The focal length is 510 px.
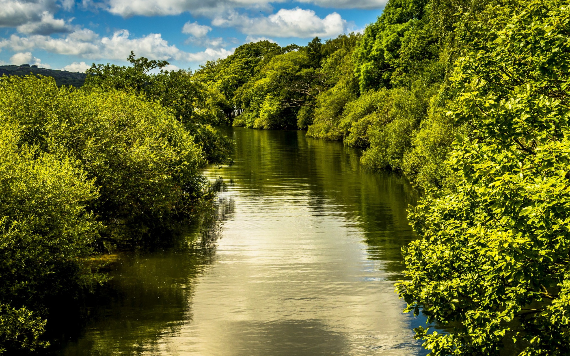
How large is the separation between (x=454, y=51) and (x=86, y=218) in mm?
32401

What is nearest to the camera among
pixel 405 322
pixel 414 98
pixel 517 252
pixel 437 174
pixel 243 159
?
pixel 517 252

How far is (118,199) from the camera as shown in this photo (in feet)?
104

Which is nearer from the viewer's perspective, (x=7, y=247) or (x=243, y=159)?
(x=7, y=247)

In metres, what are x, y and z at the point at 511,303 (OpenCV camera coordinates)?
(5.51, 3.06, 12.76)

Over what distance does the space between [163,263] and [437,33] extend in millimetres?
41665

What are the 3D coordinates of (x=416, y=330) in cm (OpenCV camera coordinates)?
(416, 485, 1648)

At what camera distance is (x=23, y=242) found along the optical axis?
20.6 m

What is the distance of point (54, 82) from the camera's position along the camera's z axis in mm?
36581

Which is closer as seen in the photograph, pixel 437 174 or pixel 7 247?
pixel 7 247

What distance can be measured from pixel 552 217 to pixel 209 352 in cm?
1454

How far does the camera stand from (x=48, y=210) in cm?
2222

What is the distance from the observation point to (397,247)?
34211mm

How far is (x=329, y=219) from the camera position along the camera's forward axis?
137 feet

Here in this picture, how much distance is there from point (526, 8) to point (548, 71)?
4.79m

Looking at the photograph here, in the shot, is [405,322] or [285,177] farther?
[285,177]

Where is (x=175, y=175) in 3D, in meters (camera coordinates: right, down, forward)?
(-8.49, -0.18, 39.46)

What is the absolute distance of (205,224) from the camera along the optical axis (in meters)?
41.1

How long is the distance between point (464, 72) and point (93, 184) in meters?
21.5

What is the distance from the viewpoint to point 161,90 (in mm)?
53540

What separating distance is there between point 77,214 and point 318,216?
22.1 m

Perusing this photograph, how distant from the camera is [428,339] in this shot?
48.9ft

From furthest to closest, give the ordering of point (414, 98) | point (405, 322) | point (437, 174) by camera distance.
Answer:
1. point (414, 98)
2. point (437, 174)
3. point (405, 322)
